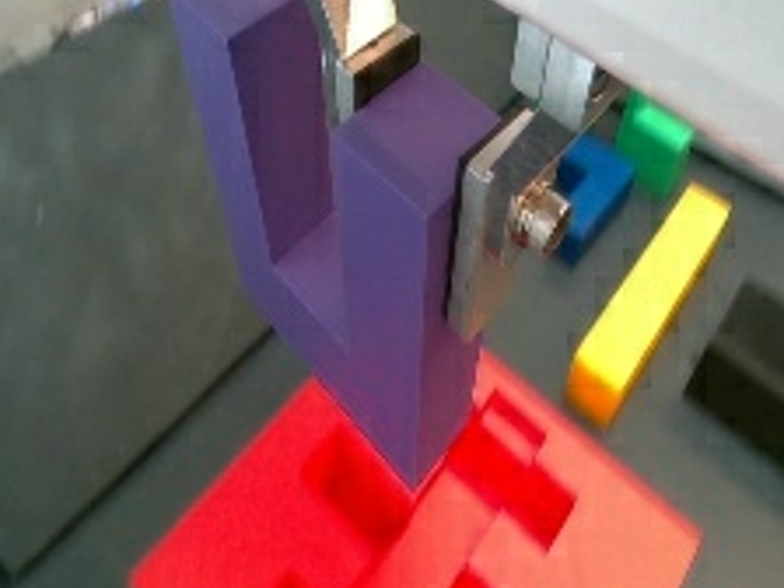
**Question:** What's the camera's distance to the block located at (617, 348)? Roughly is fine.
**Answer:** approximately 40 centimetres

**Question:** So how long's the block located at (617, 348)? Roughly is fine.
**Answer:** approximately 20 centimetres

